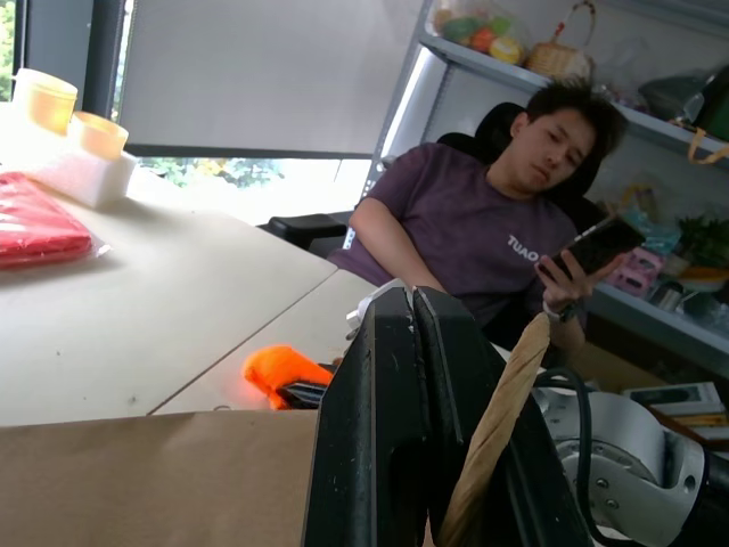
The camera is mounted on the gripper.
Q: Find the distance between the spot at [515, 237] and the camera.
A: Depth: 39.4 inches.
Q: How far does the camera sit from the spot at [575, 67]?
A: About 50.0 inches from the camera.
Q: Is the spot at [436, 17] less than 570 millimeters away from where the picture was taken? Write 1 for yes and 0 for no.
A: 0
